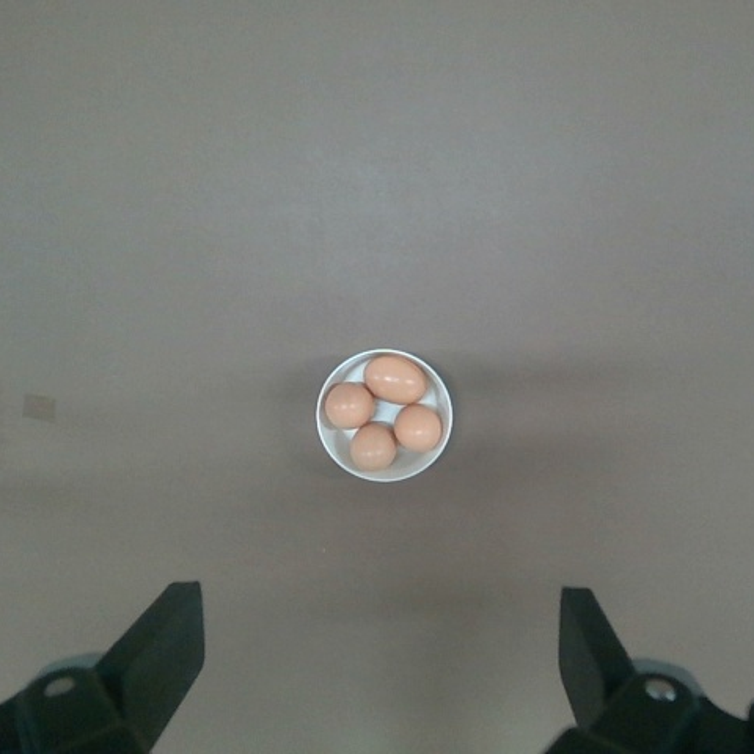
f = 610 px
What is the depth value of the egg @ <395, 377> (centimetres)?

53.1 centimetres

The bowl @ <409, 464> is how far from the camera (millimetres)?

549 millimetres

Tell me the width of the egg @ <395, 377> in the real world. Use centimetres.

5.4 centimetres

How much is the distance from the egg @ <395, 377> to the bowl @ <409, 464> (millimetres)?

80 millimetres

